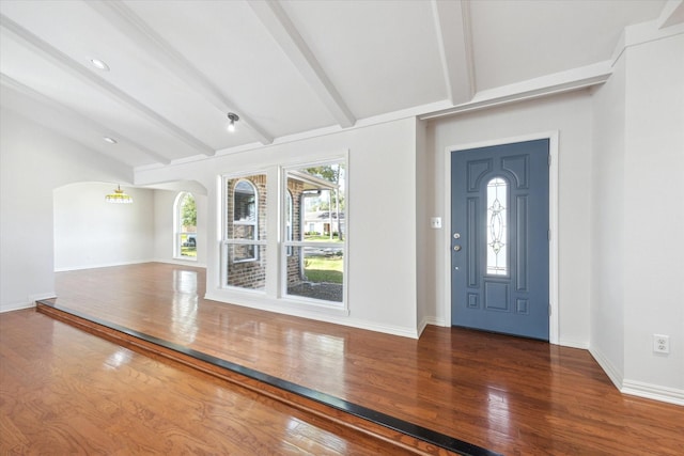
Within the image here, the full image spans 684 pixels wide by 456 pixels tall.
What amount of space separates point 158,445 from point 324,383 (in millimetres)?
1036

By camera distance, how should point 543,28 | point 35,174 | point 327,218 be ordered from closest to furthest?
point 543,28
point 327,218
point 35,174

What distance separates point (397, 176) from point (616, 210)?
1.79 metres

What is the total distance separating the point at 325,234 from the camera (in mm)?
3590

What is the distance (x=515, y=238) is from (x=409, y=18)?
7.54 ft

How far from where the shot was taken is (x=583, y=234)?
2.60 metres

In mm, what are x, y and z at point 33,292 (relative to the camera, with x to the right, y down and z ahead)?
(-4769, 992, 4219)

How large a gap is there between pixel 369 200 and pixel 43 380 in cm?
325

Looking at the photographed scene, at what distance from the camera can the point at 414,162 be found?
113 inches

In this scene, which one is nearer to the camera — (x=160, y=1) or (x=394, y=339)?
(x=160, y=1)

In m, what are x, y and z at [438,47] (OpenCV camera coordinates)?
(0.77, -1.45, 2.18)

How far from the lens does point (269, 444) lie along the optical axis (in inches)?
60.3

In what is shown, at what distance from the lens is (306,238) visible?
12.3 ft

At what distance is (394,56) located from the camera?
2320mm

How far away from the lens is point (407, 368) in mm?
2273

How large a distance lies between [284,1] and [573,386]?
354cm

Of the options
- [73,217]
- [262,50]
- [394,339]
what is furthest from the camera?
[73,217]

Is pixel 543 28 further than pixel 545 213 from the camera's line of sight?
No

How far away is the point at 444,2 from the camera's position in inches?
71.1

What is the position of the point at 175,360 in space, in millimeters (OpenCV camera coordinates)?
(-1509, 1203, 2477)

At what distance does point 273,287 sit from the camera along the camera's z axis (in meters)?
3.87

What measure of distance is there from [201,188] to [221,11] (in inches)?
182

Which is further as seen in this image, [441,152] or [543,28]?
[441,152]
